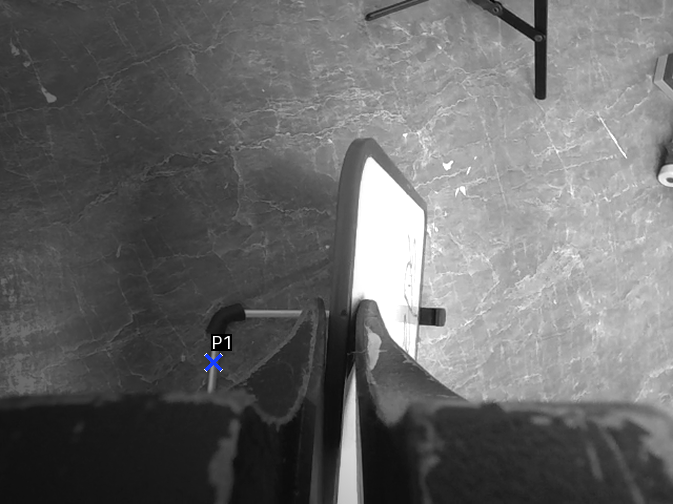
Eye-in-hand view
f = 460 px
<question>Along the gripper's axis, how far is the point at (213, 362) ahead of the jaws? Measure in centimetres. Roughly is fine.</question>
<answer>4 cm</answer>
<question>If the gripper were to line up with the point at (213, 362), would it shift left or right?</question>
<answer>left</answer>
